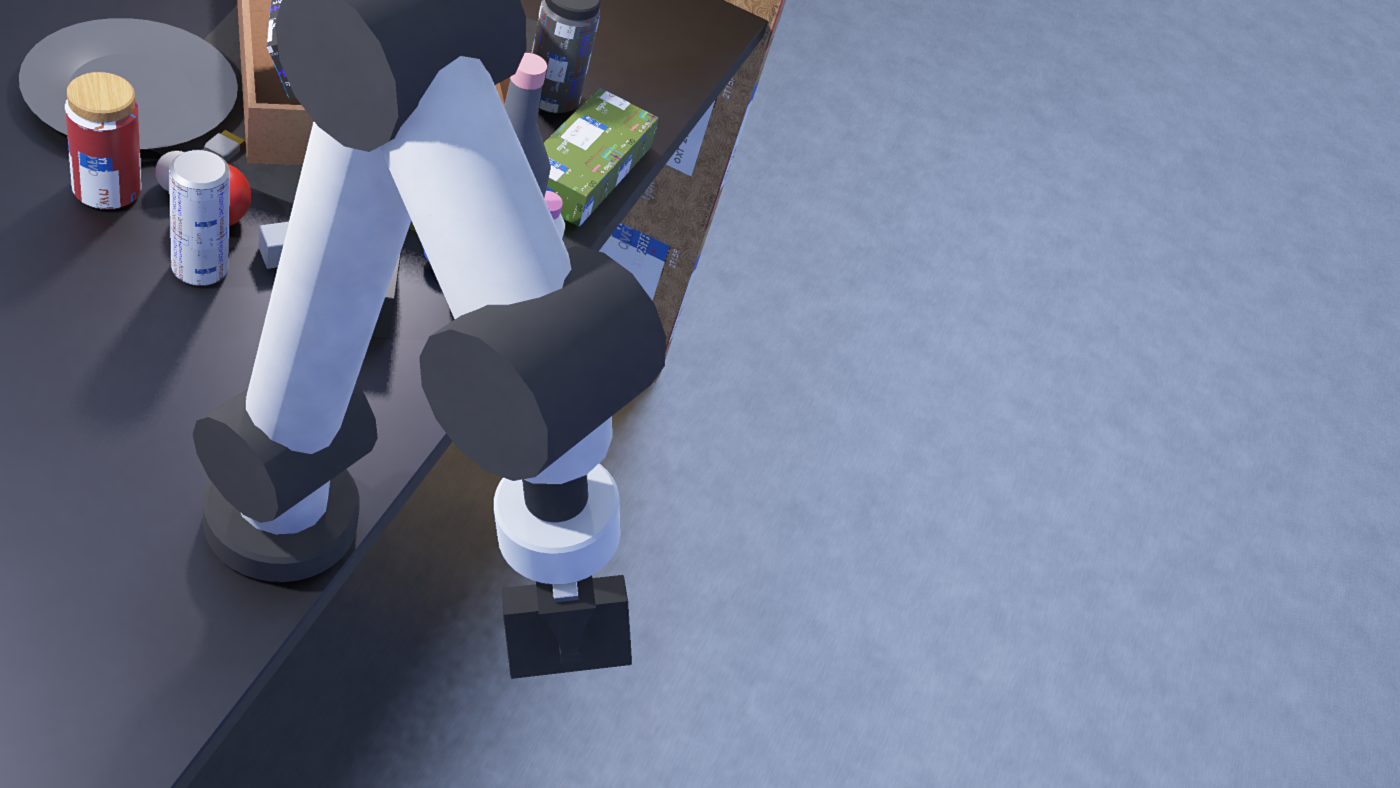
> the spot at (568,425) vs the plate at (148,58), which is further away
Return JSON.
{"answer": "plate at (148,58)"}
> the box at (542,645) vs the jar at (103,140), which is further away
Return JSON.
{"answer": "jar"}
> the can at (199,217) vs the spot at (562,178), which is further away
Return JSON.
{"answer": "spot at (562,178)"}
> the spot at (59,580) vs the spot at (242,25), which is further away
Return JSON.
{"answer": "spot at (242,25)"}
> the spot at (366,421) vs the spot at (64,87), which is further away
Return JSON.
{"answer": "spot at (64,87)"}
> Estimate how far from the lens the spot at (502,87) is. In feet, please. No need to be exact. Return JSON.
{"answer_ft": 6}
